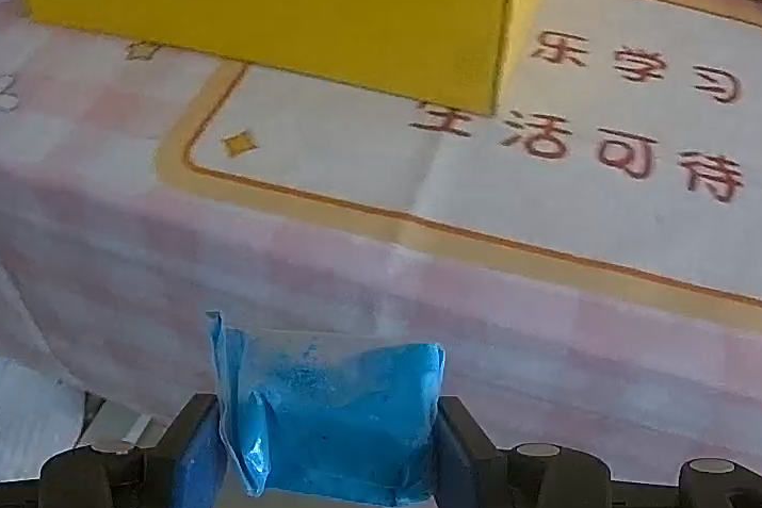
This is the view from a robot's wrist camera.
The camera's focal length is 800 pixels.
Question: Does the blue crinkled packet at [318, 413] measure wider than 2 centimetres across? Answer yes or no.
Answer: Yes.

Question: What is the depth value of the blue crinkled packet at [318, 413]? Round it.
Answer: Approx. 12 centimetres.

